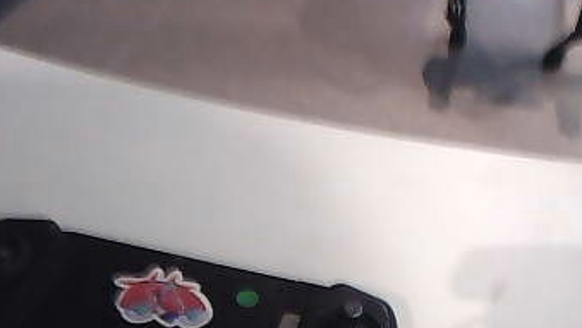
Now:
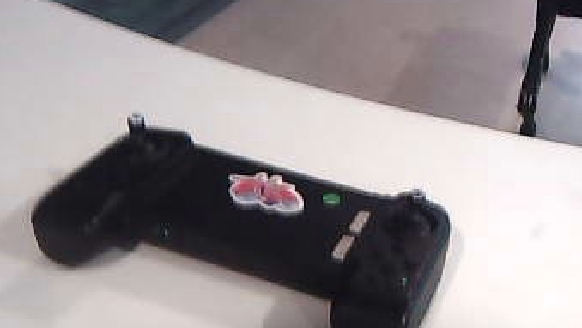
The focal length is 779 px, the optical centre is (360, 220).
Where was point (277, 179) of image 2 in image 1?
[176, 276]
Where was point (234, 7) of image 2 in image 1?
out of view
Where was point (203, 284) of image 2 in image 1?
out of view
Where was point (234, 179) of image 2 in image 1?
[120, 284]
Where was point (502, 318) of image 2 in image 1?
out of view
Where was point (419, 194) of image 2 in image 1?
[355, 288]
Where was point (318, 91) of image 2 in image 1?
[219, 109]
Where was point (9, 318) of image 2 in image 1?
out of view
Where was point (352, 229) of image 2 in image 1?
out of view
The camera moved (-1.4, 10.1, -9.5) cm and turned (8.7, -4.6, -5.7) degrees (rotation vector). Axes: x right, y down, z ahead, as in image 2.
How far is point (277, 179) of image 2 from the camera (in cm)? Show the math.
In image 1: (176, 276)
Lens distortion: small
Without the rotation = (176, 276) rotated by (-8.7, 4.6, 5.7) degrees = (227, 379)
Shift in y = 379 - 179 = 200 px
Pixels from centre = 379 - 220 = 159 px
Depth = (focal length * move down - pixels from centre * move ahead) / shift = (779 * 10.1 - 159 * (-9.5)) / 200 = (7867.9 - (-1510.5)) / 200 = 9378.4 / 200 = 46.9 cm
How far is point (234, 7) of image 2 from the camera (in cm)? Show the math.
In image 1: out of view, so can't triangulate
Depth by eye: about 248.6 cm
